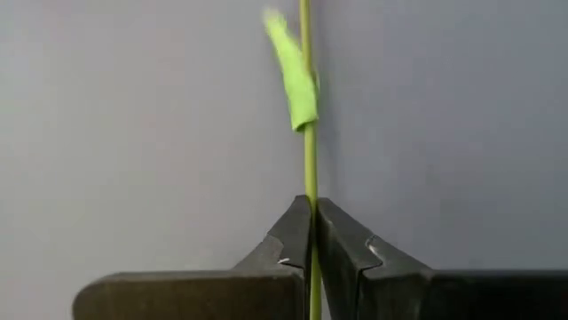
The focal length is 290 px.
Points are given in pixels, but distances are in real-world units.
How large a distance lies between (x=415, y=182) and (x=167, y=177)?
128 mm

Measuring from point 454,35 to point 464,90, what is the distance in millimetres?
33

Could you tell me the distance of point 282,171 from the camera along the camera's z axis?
14.7cm

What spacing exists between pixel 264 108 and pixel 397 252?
111 millimetres

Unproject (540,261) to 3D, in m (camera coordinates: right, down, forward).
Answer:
(0.108, 0.042, 0.121)

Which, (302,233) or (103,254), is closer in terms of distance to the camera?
(302,233)

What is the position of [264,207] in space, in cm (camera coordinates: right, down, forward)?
(-1.1, 2.2, 14.4)

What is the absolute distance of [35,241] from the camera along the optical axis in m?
0.156

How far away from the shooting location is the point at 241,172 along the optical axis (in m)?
0.150

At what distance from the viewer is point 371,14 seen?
0.164 metres

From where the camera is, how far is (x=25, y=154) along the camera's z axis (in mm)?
173

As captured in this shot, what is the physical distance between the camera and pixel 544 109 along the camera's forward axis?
0.137 meters

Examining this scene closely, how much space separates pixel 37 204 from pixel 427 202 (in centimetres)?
21.0

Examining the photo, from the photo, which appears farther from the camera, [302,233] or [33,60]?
[33,60]

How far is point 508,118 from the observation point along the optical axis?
0.454ft

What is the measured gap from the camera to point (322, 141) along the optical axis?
0.148m

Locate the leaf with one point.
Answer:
(293, 81)

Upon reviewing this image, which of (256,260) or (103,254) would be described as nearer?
(256,260)
